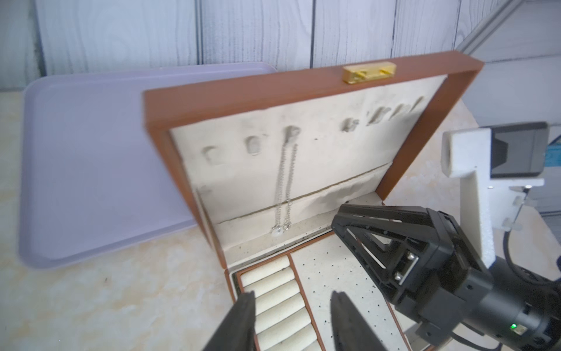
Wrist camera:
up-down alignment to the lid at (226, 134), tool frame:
Up by 6 cm.
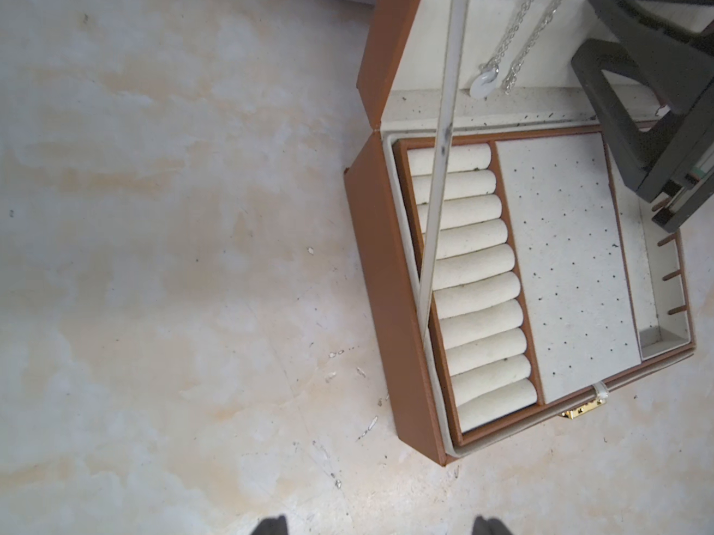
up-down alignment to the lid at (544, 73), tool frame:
Up by 11 cm.
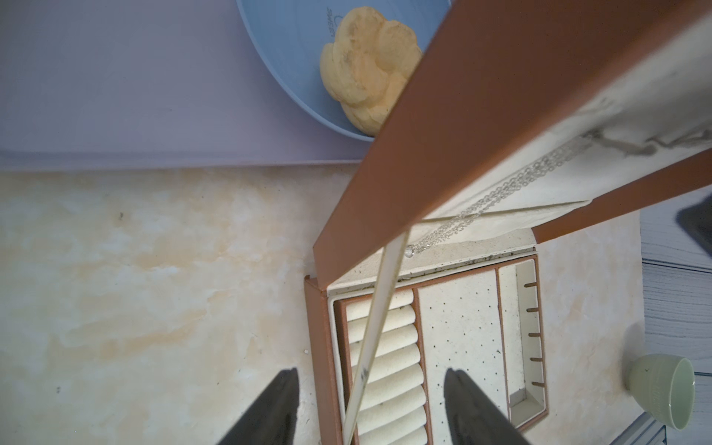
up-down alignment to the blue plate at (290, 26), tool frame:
Up by 14 cm.
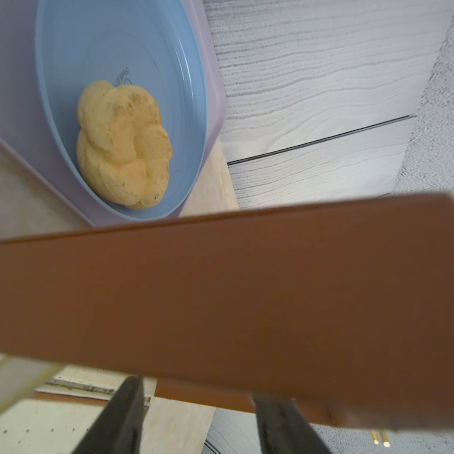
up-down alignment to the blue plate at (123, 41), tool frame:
Up by 13 cm.
